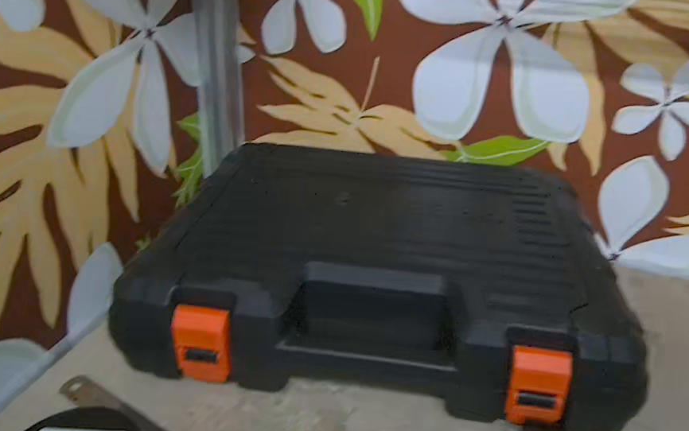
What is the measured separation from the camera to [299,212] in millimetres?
464

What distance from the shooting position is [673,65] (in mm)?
487

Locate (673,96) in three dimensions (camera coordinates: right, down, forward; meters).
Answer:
(0.324, -0.110, 0.499)

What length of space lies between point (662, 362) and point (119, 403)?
41.4 cm

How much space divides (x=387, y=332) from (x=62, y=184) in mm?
298

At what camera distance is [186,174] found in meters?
0.645

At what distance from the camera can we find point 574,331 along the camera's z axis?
0.339 metres

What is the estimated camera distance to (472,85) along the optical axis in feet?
1.838

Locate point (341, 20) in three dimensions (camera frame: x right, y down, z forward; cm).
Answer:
(-0.2, -20.2, 57.8)

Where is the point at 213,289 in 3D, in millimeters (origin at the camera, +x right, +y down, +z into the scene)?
(-87, 46, 372)

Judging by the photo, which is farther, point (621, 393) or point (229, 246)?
point (229, 246)

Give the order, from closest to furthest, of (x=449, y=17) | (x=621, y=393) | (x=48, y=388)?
1. (x=621, y=393)
2. (x=48, y=388)
3. (x=449, y=17)

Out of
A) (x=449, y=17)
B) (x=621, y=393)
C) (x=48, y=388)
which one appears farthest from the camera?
(x=449, y=17)

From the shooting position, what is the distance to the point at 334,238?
1.403 ft

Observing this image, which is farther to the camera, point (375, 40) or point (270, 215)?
point (375, 40)

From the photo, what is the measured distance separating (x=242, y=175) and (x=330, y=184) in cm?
8.6

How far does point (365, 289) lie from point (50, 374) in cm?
23.8

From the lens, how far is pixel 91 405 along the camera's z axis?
387 millimetres

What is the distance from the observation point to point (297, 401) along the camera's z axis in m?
0.391

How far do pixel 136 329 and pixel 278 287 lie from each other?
0.100 metres

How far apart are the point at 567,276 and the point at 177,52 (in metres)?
0.446

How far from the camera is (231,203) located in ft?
1.562

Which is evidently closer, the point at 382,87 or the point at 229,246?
the point at 229,246
